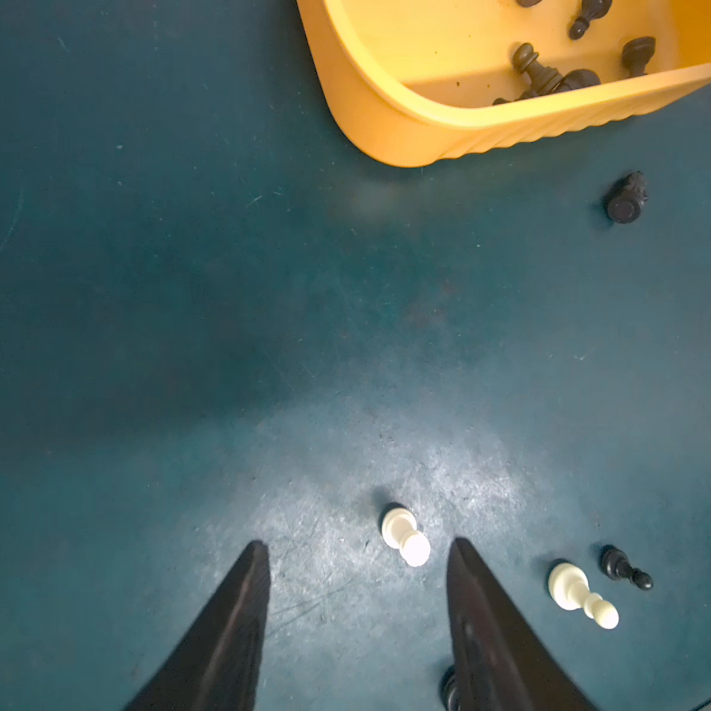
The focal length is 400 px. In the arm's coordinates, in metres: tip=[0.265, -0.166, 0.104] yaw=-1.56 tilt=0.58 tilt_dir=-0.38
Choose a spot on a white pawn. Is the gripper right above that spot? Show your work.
White pawn: at (403, 534)
Where the gripper would land: (309, 475)
Offset right in the picture ≈ 0.044 m
Offset up in the picture ≈ -0.026 m
Picture right, in the arm's axes = (cos(yaw), sin(yaw)) = (cos(-1.56), sin(-1.56)) = (0.011, -1.000)
Picture up, in the arm's axes = (-sin(yaw), cos(yaw)) = (1.000, 0.011)
Move = offset right · picture right + offset up · picture up = 0.044 · (0.011, -1.000) + (-0.026) · (1.000, 0.011) = (-0.026, -0.044) m
New position = tip + move = (0.265, -0.166) + (-0.026, -0.044) = (0.239, -0.210) m
Distance to move = √((-0.026)² + (-0.044)²) = 0.051 m
Lined up (within 0.02 m)? 0.051 ≥ 0.02, so no
